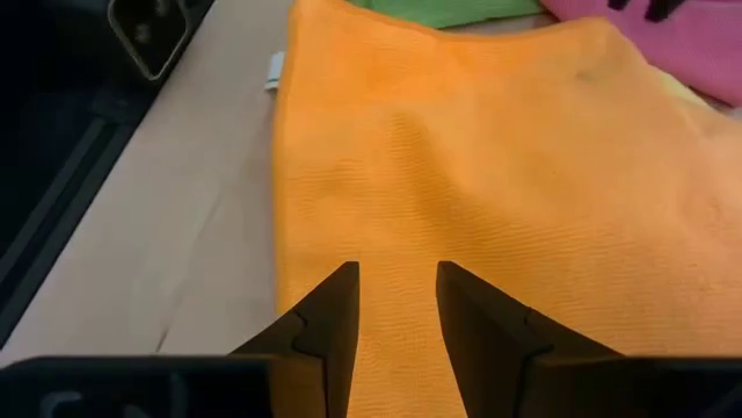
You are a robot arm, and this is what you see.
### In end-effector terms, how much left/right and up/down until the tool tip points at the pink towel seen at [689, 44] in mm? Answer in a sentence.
The horizontal and vertical correction to target the pink towel seen at [689, 44] is 199 millimetres to the right and 72 millimetres up.

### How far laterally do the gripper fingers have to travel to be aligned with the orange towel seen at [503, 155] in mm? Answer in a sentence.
Taken left-right from the claw, the orange towel seen at [503, 155] is located 55 millimetres to the right.

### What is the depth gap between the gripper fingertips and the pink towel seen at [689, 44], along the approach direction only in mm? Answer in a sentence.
To be level with the pink towel seen at [689, 44], the gripper must still advance 174 millimetres.

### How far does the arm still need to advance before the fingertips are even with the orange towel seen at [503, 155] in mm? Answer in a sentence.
Projected onto the approach axis, the distance from the fingertips to the orange towel seen at [503, 155] comes to 88 millimetres.

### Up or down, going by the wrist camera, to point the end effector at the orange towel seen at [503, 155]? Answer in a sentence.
In image space, the end effector points at the orange towel seen at [503, 155] after moving up.

